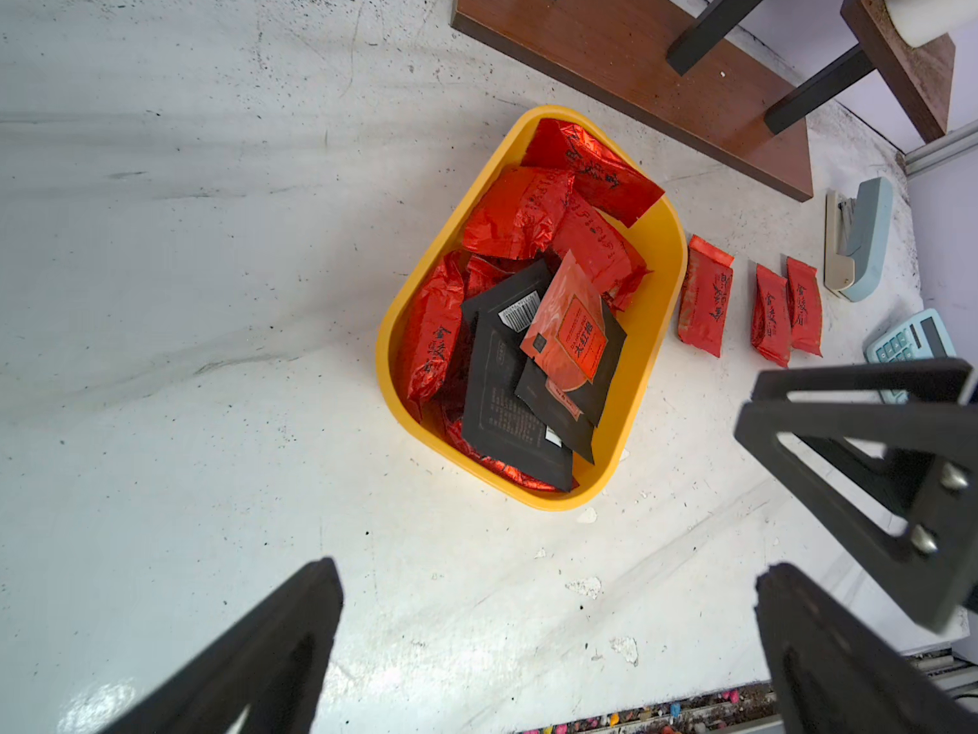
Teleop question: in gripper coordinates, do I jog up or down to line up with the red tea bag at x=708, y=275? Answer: down
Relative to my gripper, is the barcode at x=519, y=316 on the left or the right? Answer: left
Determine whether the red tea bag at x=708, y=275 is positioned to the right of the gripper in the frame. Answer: yes
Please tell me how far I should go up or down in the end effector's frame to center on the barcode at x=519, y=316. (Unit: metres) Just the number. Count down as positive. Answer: 0.023
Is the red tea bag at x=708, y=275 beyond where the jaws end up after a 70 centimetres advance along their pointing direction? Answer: no
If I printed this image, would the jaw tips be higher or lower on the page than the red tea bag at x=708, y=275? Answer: lower
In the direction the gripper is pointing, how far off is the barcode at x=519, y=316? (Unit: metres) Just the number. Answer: 0.191
